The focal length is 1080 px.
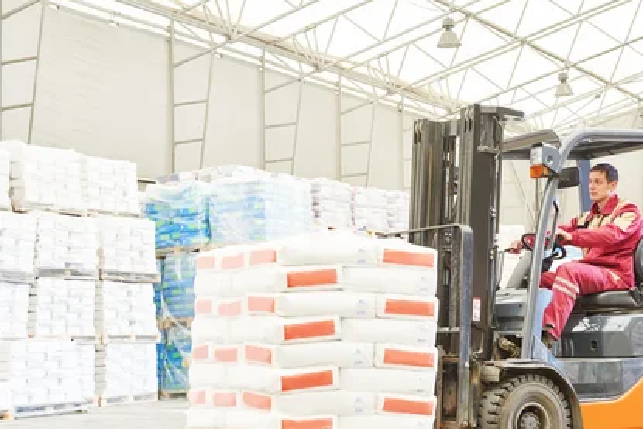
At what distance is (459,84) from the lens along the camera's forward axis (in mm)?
22827

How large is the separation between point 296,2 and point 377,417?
1275 cm

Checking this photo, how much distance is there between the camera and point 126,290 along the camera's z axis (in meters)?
12.6

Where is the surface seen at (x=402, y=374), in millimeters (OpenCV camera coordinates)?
(404, 800, 5428)

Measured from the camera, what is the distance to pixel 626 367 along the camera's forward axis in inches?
250

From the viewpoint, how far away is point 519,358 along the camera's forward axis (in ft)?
19.8

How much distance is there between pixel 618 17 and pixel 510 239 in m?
5.44

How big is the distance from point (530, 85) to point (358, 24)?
6.18 metres

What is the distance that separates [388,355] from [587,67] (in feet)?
62.7

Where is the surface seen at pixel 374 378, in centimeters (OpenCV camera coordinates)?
(26, 82, 537)

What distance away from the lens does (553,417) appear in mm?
5968

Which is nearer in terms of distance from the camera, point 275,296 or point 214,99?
point 275,296

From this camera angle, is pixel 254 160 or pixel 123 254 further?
pixel 254 160

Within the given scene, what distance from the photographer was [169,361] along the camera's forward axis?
13718 millimetres

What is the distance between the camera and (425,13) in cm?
1899

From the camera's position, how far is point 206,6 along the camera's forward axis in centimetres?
1715

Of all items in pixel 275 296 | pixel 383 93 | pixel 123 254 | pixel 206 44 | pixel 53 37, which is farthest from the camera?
pixel 383 93

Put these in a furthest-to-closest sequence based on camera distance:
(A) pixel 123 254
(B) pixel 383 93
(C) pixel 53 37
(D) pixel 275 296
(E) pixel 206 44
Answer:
(B) pixel 383 93
(E) pixel 206 44
(C) pixel 53 37
(A) pixel 123 254
(D) pixel 275 296

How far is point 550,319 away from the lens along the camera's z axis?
6.19m

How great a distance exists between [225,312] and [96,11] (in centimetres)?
1121

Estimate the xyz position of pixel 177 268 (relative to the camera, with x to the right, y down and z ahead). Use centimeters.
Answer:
(-185, 70, 1390)

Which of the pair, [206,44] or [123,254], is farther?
[206,44]

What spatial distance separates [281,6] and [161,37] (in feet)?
6.47
